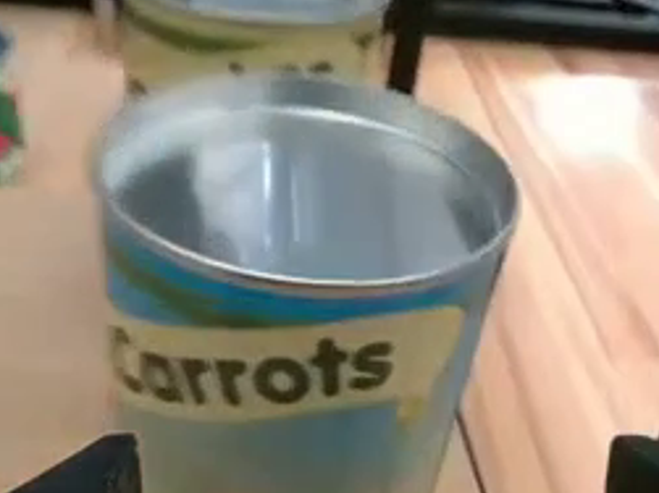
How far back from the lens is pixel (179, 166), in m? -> 0.144m.
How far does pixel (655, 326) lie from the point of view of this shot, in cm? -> 36.2cm.
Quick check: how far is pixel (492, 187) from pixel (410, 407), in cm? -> 3.9cm.
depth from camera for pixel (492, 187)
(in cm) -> 14.3cm.
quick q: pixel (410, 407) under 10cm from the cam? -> No.
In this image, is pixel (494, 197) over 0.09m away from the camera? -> Yes.
